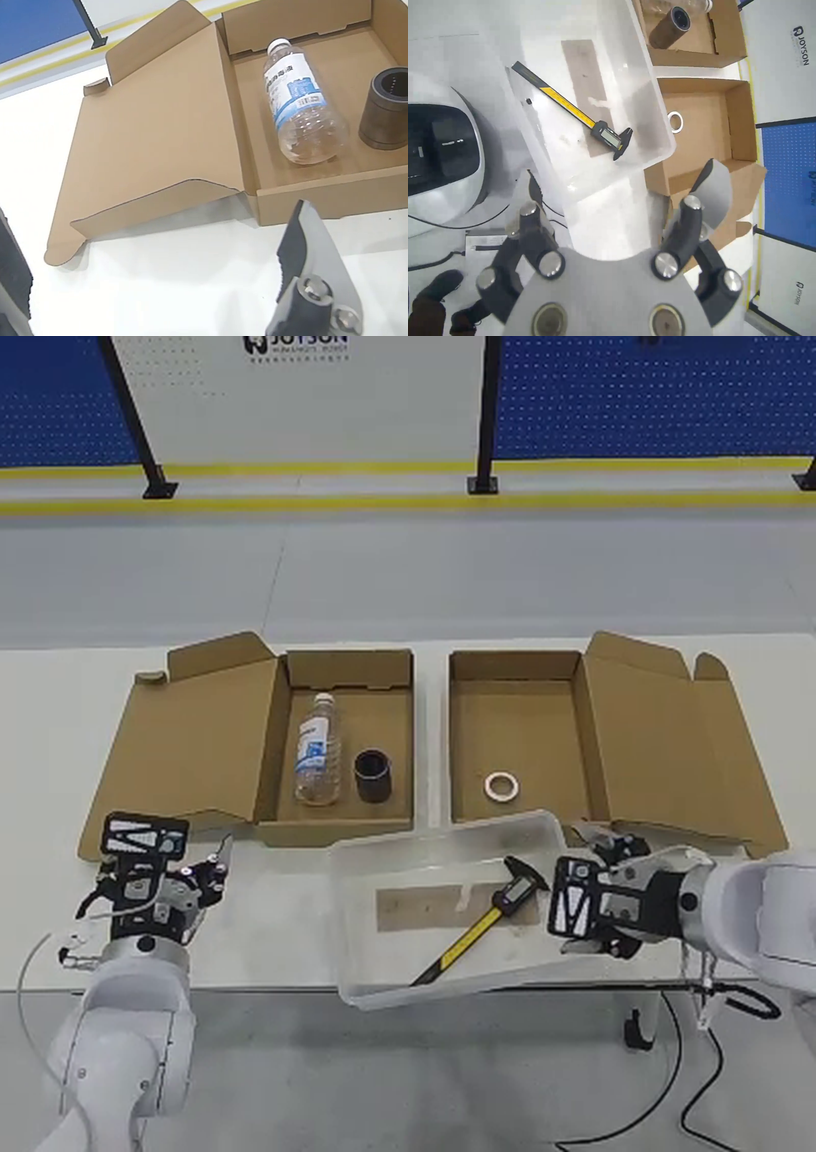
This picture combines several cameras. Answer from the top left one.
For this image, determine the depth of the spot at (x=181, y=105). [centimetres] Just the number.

39.4

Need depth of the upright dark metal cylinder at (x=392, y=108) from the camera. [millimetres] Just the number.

311

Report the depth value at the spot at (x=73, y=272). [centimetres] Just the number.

33.4

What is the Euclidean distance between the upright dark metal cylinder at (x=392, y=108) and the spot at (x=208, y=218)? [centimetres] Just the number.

20.6

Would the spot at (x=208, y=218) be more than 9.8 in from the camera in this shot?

Yes.

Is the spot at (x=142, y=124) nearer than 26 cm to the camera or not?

No.

